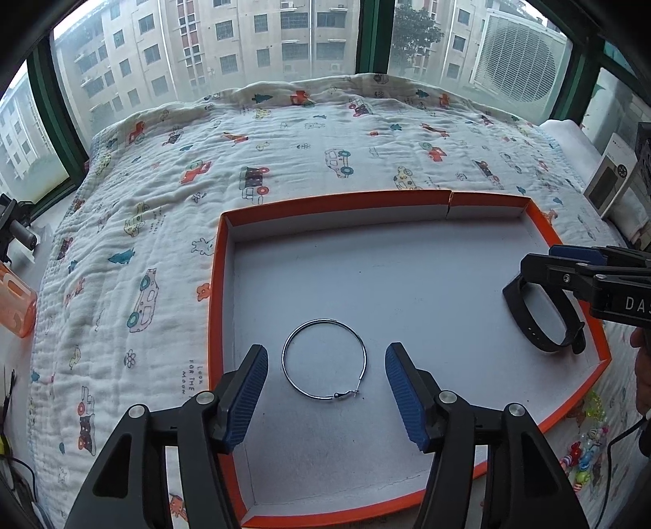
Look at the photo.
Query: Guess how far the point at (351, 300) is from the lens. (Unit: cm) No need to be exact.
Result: 16 cm
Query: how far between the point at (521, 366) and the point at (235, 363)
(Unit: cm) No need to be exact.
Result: 20 cm
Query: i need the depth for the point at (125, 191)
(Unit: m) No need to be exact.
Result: 0.22 m
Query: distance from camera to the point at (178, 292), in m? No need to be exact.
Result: 0.16 m
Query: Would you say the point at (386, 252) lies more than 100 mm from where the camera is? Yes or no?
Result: yes
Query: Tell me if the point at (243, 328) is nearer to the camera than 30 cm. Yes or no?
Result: yes
